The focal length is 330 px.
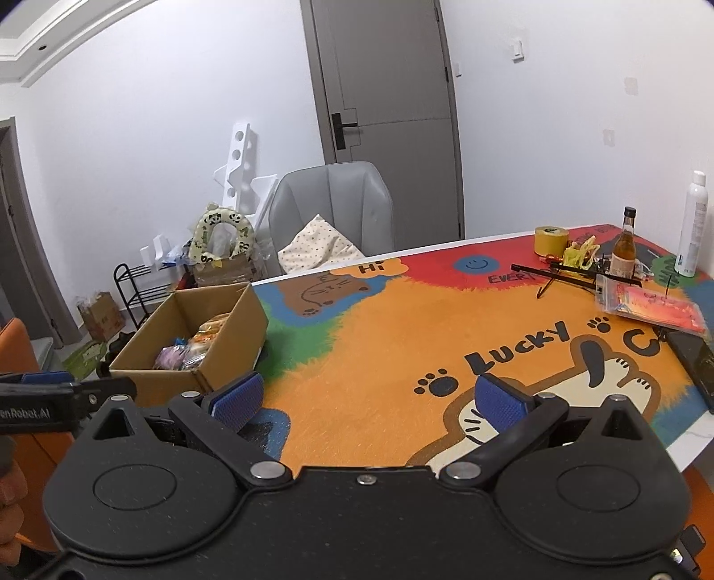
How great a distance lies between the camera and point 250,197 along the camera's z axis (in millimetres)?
1922

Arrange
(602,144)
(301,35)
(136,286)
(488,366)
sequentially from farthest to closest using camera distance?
(136,286), (301,35), (602,144), (488,366)

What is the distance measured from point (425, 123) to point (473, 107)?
377mm

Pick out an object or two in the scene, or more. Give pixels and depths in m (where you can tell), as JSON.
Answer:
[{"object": "red packet", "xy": [654, 305]}, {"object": "brown bottle", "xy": [624, 250], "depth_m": 0.490}, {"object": "white spray bottle", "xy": [691, 223]}, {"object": "tape roll", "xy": [551, 238], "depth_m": 0.624}]

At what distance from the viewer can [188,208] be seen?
1.957 metres

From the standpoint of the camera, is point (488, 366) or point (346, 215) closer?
point (488, 366)

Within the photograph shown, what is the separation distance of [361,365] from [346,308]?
0.523 ft

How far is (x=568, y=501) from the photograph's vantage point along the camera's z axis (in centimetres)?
4.2

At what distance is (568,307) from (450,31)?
200.1 centimetres

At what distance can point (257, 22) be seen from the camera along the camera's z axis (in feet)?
4.835

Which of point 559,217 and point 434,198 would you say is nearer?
point 559,217

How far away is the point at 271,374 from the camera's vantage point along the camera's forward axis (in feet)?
1.479

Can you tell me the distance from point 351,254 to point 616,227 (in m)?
0.927

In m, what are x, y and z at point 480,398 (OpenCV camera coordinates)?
(0.046, 0.042, 0.127)

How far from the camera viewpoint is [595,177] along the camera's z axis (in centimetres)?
87.0

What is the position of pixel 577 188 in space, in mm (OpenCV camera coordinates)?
(761, -385, 990)

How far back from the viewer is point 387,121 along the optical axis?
6.215 feet

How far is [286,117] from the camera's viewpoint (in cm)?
180.7
